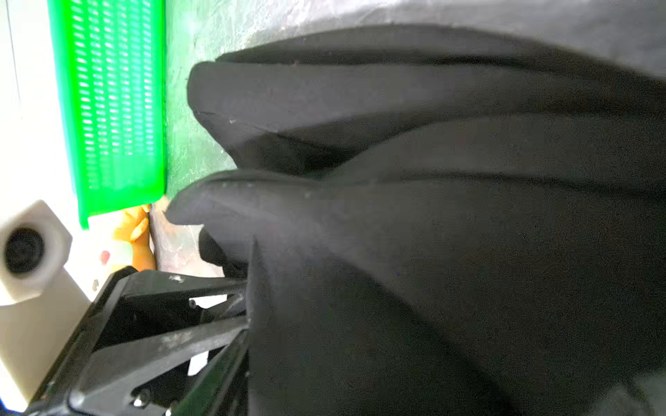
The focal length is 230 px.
Q: how far in front of the tool tip is the basket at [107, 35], along the approach
Options: 0.24 meters | 0.12 meters
A: 0.24 meters
Q: How far left/right must the TCP travel to sit in line with the basket?
Options: 0.23 meters right | 0.23 meters left
A: 0.23 meters left
